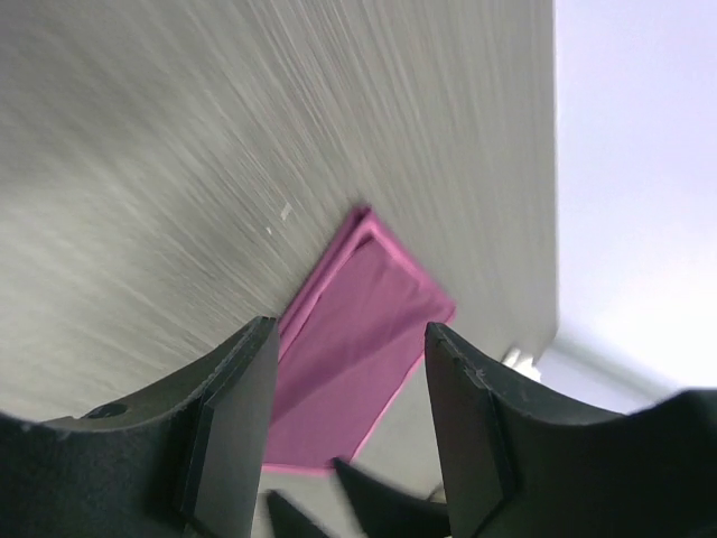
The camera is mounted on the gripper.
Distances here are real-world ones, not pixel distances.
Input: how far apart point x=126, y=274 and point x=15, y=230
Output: About 5.6 cm apart.
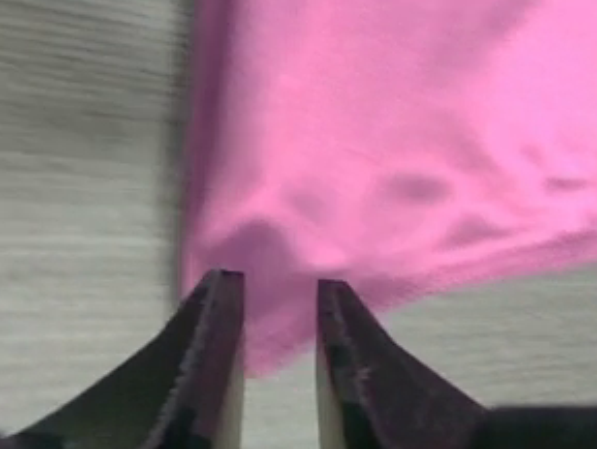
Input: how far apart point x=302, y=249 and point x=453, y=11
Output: About 6.8 cm apart.
